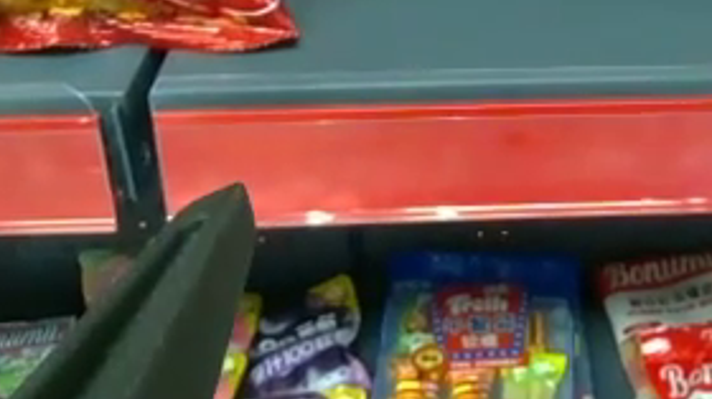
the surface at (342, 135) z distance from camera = 0.282 m
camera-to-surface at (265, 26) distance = 0.314 m
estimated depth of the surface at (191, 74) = 0.301 m
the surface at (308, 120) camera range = 0.282 m
